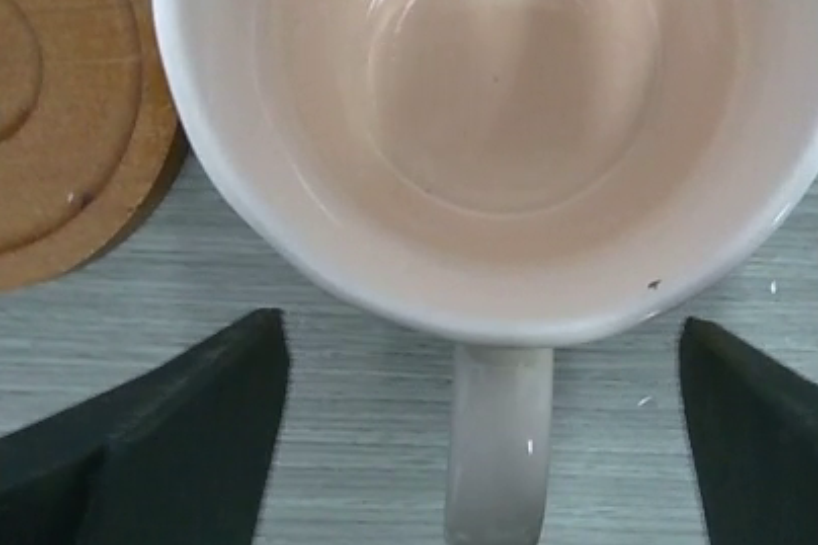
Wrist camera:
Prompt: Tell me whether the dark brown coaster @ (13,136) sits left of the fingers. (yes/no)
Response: yes

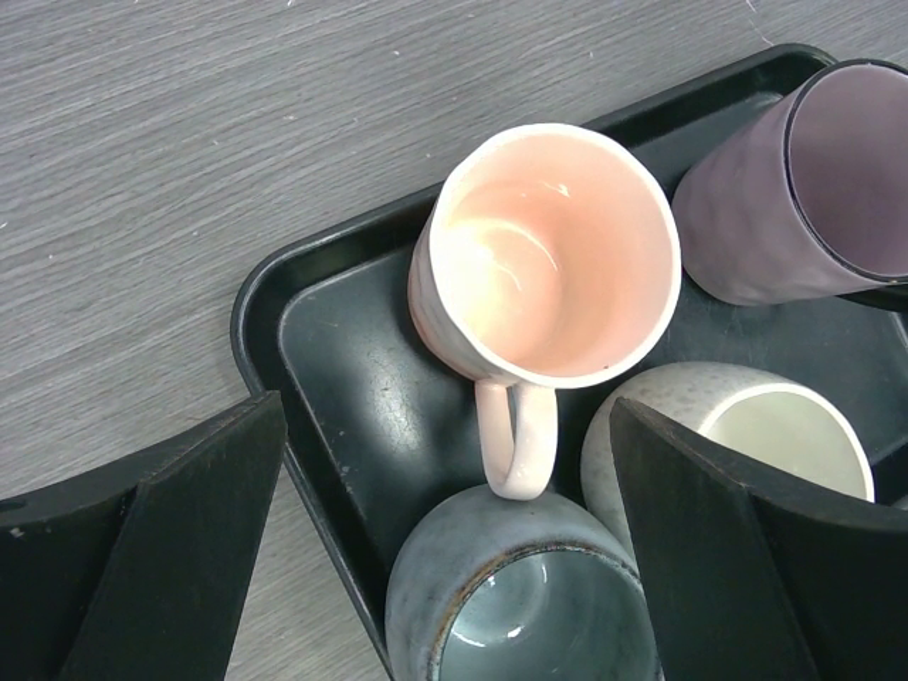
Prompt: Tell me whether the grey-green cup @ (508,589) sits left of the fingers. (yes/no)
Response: no

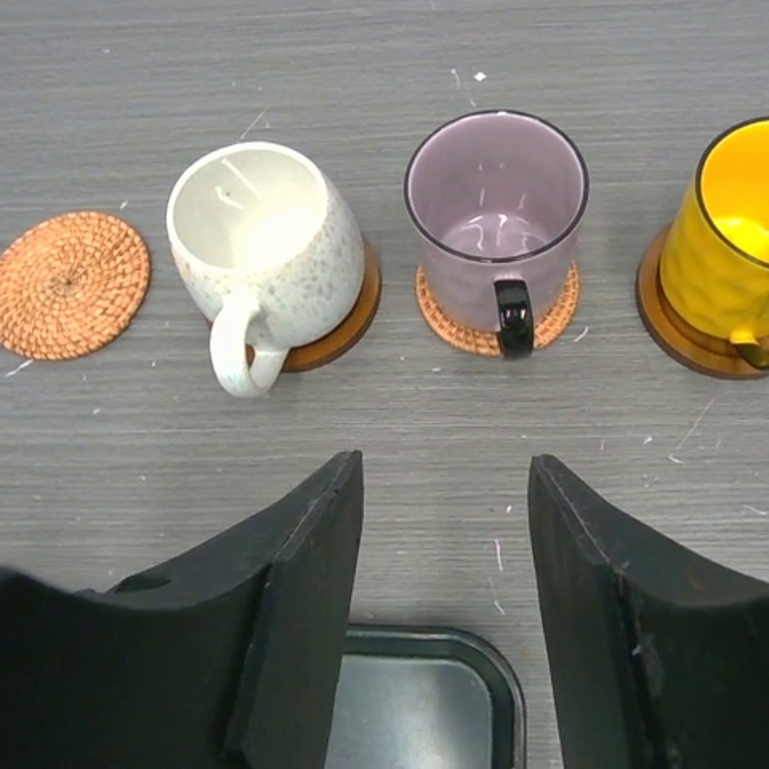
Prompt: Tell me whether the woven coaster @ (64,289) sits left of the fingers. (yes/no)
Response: yes

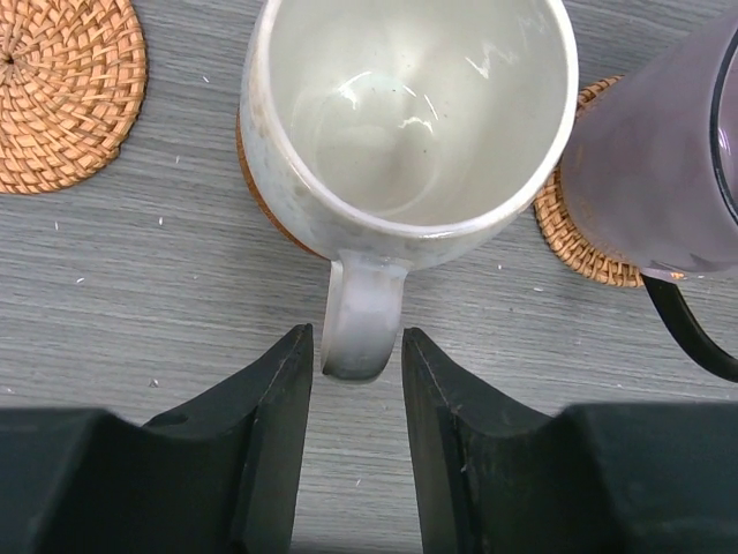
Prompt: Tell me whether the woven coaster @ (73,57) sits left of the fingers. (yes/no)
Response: yes

